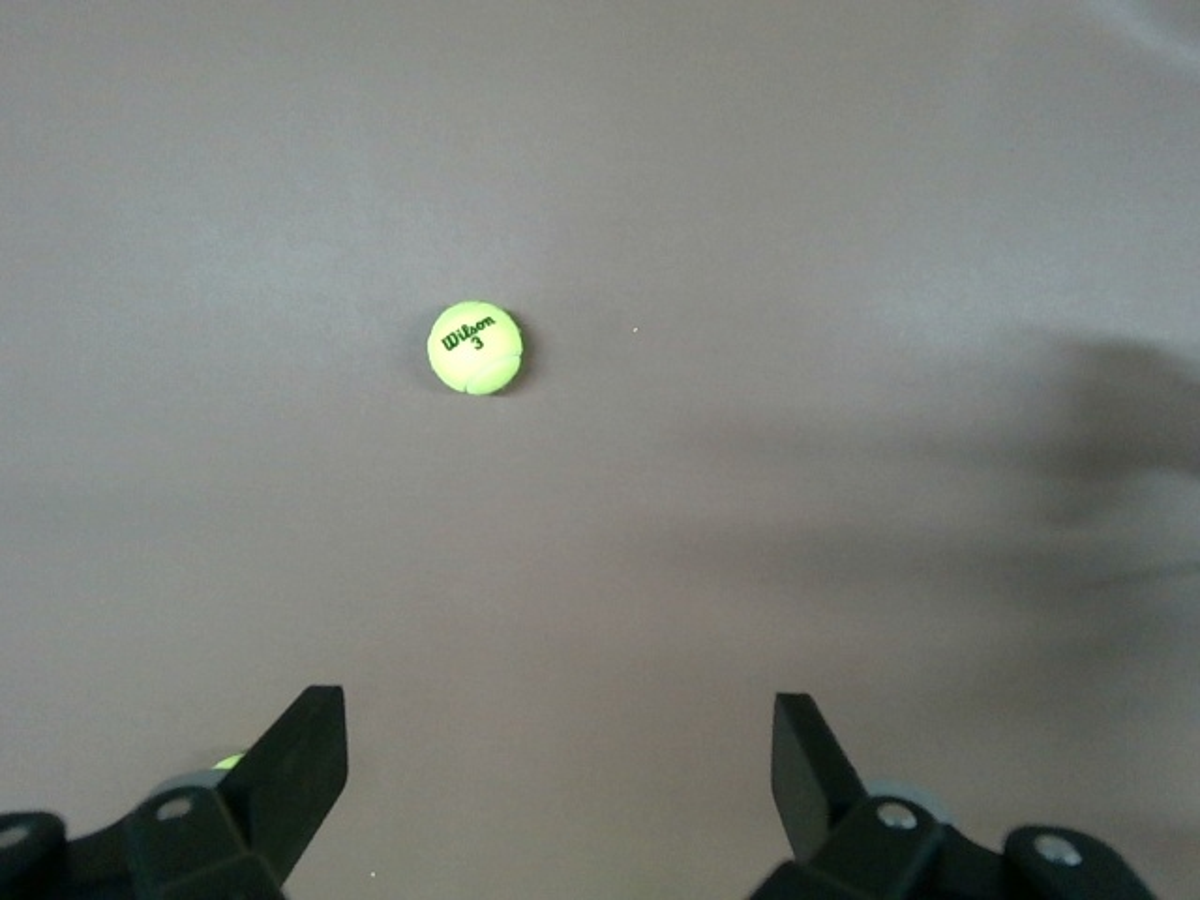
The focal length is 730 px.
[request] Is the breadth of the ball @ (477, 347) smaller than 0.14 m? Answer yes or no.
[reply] yes
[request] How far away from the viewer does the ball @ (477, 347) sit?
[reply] 51.8 cm
